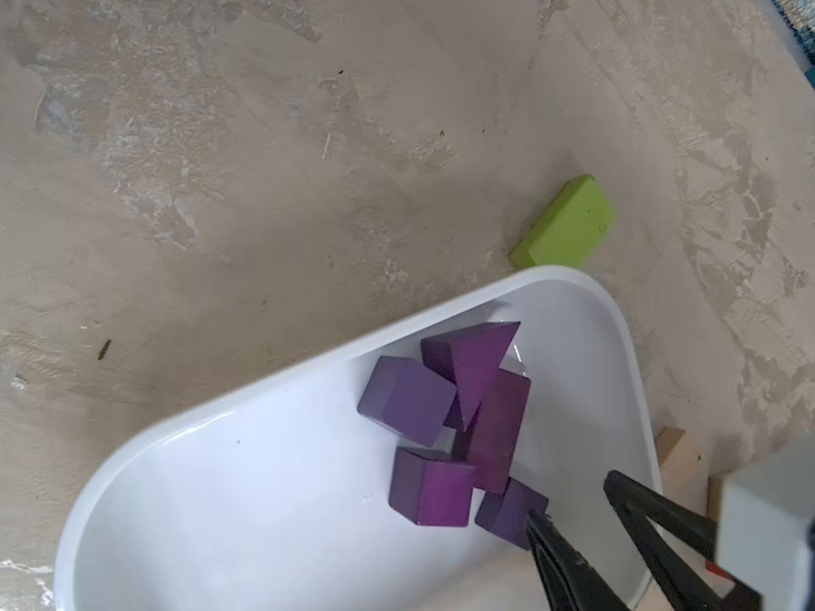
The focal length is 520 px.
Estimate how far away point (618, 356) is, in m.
0.234
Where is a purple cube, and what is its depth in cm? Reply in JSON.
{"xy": [428, 480], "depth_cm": 23.6}
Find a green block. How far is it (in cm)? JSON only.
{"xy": [563, 239], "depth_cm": 27.3}
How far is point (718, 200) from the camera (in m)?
0.330
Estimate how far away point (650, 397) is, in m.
0.323
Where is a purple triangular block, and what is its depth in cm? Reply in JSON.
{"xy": [464, 355], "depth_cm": 23.8}
